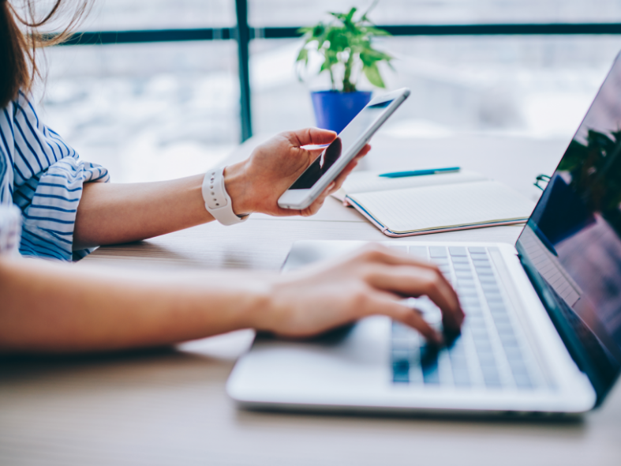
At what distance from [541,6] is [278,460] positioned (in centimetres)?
210

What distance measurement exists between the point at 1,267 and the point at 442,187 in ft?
2.23

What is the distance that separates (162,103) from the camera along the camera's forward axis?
236 cm

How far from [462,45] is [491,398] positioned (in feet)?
6.49

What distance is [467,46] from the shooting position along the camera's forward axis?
1.94m

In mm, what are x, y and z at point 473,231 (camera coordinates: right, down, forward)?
(241, -2, 662)

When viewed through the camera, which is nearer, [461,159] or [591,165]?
[591,165]

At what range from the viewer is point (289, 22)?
6.00 feet

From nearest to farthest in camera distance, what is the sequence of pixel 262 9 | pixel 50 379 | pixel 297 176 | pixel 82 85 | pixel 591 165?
pixel 50 379 → pixel 591 165 → pixel 297 176 → pixel 262 9 → pixel 82 85

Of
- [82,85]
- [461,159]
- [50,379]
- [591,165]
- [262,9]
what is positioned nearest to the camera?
[50,379]

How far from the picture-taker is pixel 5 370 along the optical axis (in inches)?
14.2

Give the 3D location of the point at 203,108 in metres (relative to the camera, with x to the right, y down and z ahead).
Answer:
(-0.53, -0.62, 2.25)

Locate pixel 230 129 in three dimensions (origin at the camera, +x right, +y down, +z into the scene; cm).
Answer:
(-38, -50, 217)

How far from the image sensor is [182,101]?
2.33 meters

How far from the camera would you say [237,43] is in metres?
1.92

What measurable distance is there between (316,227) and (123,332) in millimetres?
389

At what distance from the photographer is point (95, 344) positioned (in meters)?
0.35

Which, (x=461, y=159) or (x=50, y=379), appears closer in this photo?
(x=50, y=379)

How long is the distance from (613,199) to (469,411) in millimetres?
248

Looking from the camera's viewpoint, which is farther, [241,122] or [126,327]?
[241,122]

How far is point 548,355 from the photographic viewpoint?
0.34 meters

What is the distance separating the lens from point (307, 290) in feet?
1.19

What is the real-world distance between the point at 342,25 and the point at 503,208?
0.61 meters
